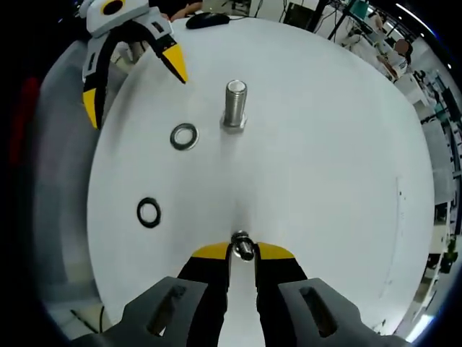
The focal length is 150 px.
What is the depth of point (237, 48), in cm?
21.3
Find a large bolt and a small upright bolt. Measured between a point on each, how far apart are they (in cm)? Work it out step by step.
Large bolt: pixel (235, 105), depth ~ 13.2 cm
Small upright bolt: pixel (242, 244), depth ~ 12.4 cm
Difference across the image ~ 12.5 cm
Depth difference = 13.2 - 12.4 = 0.8 cm
Distance = sqrt(difference across the image**2 + depth difference**2) = sqrt(12.5**2 + 0.8**2) = 12.5 cm
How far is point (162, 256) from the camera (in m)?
0.145
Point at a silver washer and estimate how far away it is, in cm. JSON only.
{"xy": [183, 136], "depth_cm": 17.2}
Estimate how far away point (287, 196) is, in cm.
16.7
